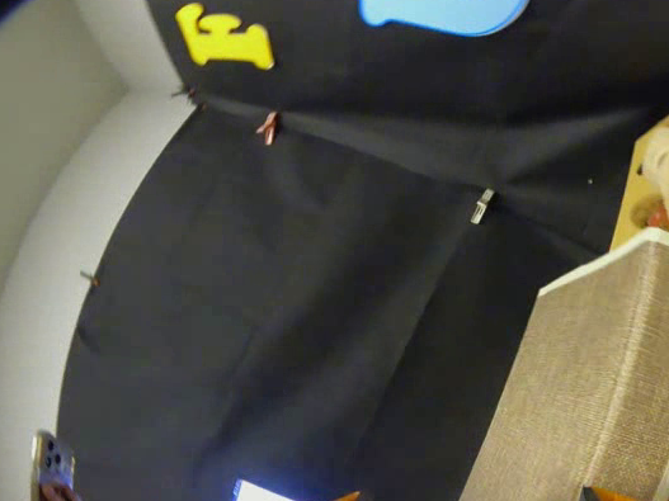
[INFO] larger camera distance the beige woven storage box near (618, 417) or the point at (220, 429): point at (220, 429)
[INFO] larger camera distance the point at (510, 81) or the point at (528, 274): point at (528, 274)
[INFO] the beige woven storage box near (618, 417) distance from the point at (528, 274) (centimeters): 89
